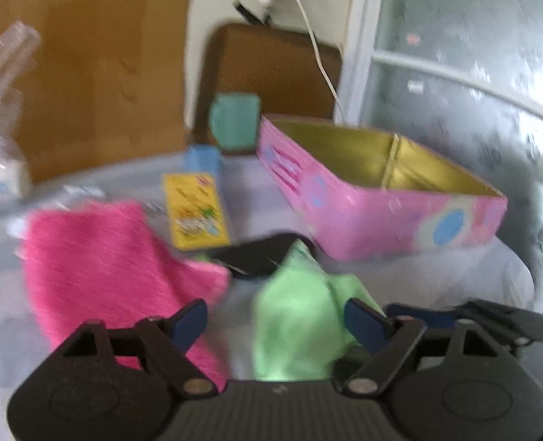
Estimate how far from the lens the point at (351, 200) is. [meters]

Around 0.231 m.

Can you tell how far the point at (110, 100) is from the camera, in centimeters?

Somewhere near 41.9 cm.

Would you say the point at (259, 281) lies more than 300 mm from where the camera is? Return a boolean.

False

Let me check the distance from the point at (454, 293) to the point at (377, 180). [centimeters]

About 37.8 cm.

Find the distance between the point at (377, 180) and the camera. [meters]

Estimated at 0.592 m.

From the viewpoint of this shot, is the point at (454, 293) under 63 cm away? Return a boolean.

True

